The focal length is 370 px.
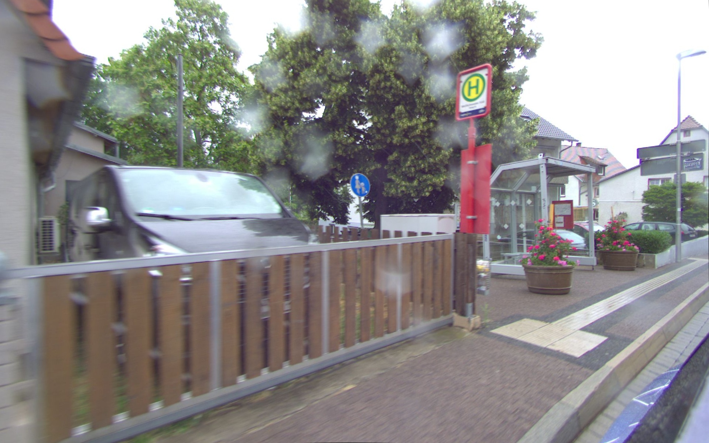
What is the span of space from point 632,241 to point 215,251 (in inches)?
418

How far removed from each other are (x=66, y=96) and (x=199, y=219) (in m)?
2.63

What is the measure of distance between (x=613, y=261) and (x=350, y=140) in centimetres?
804

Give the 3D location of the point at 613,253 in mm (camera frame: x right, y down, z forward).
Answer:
(6746, 890, 9373)

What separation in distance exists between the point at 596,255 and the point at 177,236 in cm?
1009

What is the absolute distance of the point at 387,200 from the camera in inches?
615

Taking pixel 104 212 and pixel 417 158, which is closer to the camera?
pixel 104 212

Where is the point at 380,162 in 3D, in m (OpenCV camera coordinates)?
(1.11, -1.91, 13.27)

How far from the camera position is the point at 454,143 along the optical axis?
1141 cm

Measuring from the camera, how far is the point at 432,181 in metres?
10.1

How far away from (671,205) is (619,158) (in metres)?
33.8

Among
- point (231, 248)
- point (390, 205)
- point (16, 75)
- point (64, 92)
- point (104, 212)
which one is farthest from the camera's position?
point (390, 205)

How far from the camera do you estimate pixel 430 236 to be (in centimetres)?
391

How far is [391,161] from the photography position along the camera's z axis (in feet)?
35.2

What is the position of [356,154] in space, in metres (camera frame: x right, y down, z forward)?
(0.20, -1.91, 11.55)

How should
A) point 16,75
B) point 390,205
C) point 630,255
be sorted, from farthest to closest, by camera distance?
point 390,205
point 630,255
point 16,75

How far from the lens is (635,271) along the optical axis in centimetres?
854

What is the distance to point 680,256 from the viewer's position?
11.4 meters

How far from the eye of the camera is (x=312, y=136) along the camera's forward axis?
1016 centimetres

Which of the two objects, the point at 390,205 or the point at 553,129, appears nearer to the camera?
the point at 390,205

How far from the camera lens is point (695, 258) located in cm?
1178

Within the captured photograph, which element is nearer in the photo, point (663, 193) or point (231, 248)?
point (231, 248)

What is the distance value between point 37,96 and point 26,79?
31.6 inches
